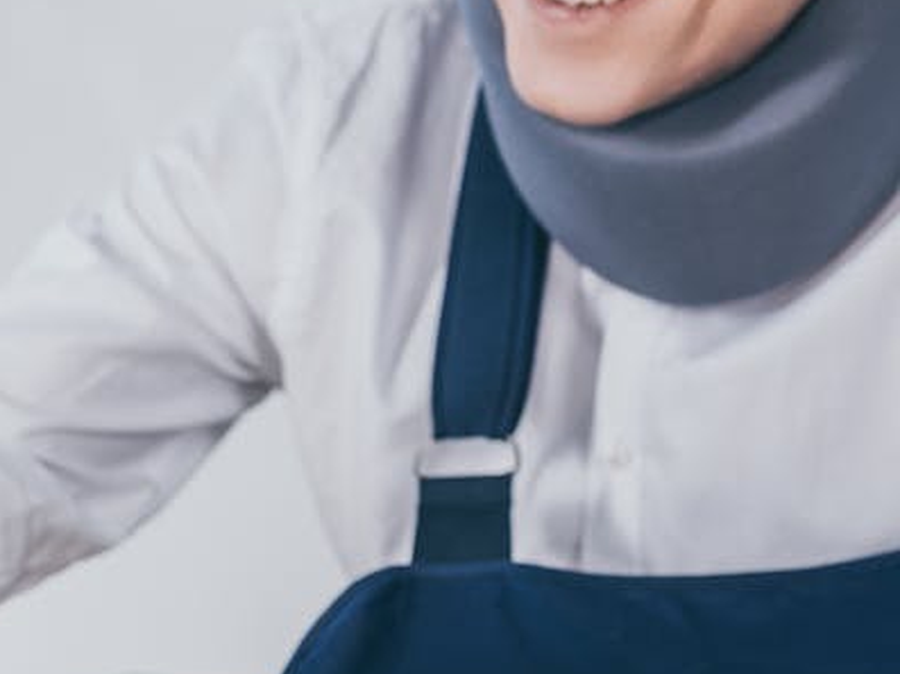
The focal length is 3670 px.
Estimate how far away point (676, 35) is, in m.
1.787
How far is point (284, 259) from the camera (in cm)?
198.7
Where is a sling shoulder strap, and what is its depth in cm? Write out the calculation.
Pixel: (479, 361)
Edges: (461, 561), (484, 103)
Size in pixels = √((484 - 461)² + (561 - 103)²) = 459 px
Real size ≈ 23.0 cm
Depth = focal length · real size / size in pixels = 3670 · 23.0 / 459 = 183.9 cm
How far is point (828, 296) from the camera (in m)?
1.849
